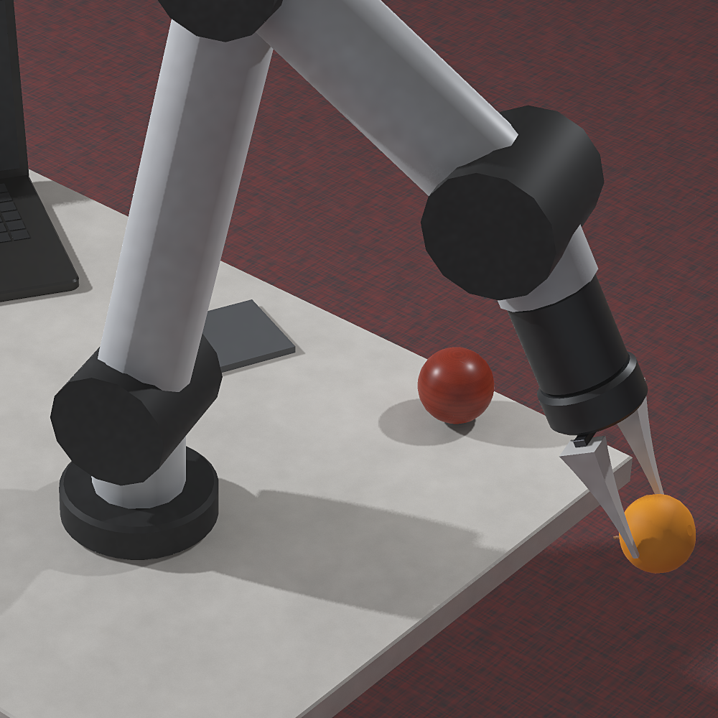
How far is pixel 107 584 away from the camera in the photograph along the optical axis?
2069mm

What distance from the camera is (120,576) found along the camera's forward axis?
81.82 inches

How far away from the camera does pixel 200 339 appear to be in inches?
79.94

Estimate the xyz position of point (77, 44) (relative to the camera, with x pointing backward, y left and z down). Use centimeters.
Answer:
(-467.8, 52.2, -58.2)

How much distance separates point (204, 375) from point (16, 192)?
56.2 centimetres

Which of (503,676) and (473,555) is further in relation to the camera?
(503,676)

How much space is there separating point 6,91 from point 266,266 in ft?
4.998

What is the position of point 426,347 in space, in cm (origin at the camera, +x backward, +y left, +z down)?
(-387.8, -10.4, -1.7)

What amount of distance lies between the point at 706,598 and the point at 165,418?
60.33 inches

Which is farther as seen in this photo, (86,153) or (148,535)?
(86,153)

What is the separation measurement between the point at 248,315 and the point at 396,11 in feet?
8.287

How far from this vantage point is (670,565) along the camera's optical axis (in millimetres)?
1927

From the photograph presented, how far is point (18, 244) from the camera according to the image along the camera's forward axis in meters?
2.481

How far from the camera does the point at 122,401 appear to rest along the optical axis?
2015 millimetres

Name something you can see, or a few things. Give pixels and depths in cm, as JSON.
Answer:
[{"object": "ball", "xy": [456, 385], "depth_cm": 222.9}]

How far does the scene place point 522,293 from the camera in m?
1.813

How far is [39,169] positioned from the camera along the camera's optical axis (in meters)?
4.290

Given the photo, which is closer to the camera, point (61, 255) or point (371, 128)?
point (371, 128)
